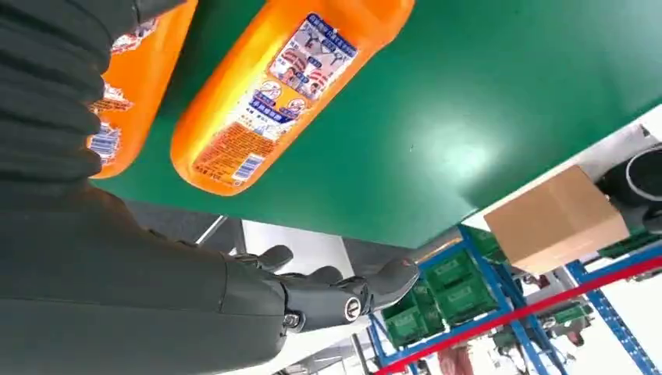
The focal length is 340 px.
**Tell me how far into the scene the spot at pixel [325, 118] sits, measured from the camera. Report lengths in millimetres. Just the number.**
367

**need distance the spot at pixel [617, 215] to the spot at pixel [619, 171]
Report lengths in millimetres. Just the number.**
117

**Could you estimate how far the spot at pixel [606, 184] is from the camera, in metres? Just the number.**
0.652

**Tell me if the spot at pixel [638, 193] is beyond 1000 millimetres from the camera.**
no

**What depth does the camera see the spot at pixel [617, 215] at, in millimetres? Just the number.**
558

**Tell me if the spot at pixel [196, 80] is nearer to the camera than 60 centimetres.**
yes

